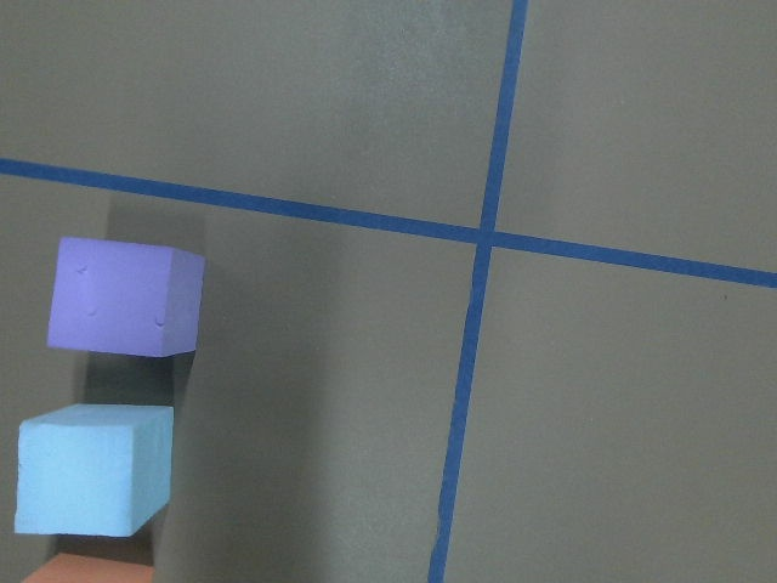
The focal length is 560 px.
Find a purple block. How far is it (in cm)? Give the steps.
Location: (125, 296)
Edges: (54, 290), (198, 306)
Size in the image = sqrt((198 - 54)^2 + (306 - 290)^2) = 145 px
True size: about 8.0 cm
Distance from the camera = focal length * true size / size in the image = 560 * 8.0 / 145 = 30.9 cm
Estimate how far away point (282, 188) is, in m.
0.36
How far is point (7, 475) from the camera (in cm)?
35.4
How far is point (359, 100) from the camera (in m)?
0.37
